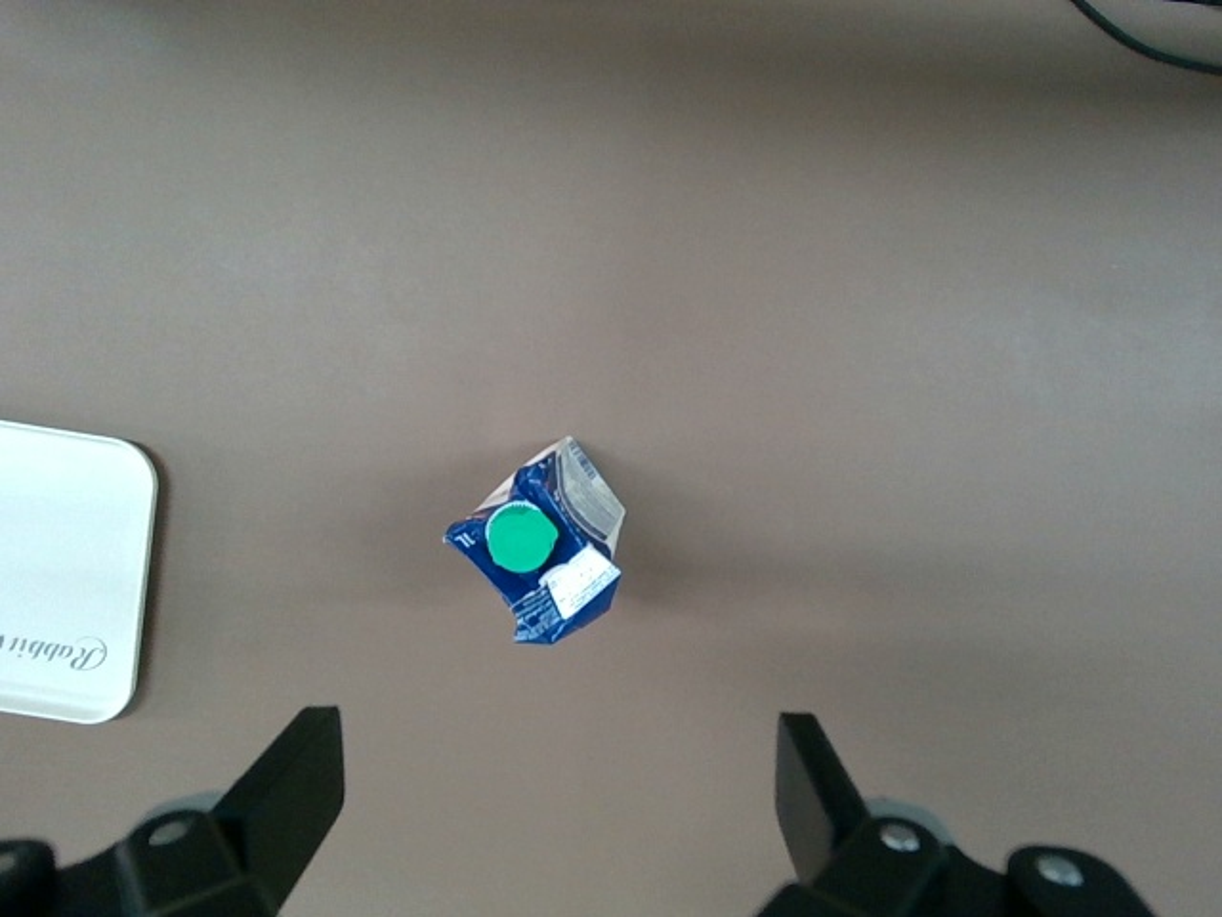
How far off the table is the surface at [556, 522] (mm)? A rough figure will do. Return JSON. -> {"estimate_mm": 182}
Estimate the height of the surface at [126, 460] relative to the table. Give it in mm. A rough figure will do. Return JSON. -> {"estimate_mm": 0}
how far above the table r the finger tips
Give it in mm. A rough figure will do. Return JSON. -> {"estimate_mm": 388}
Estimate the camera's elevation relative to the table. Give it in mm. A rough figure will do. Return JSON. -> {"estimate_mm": 545}
